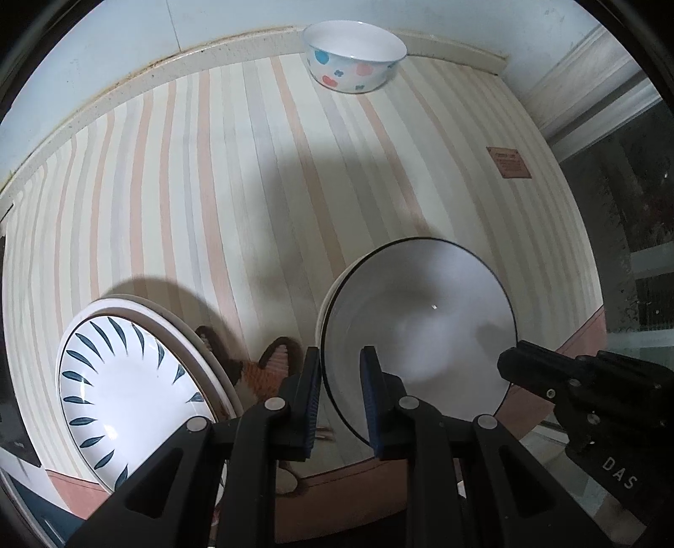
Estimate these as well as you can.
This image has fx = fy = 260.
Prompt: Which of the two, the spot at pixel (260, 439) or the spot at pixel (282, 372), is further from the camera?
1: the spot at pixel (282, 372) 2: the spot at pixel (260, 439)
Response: 1

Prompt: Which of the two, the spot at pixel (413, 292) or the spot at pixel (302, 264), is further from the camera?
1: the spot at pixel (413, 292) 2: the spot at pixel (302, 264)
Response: 2

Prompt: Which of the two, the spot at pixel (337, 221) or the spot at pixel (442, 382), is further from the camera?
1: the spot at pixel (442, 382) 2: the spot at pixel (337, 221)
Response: 2

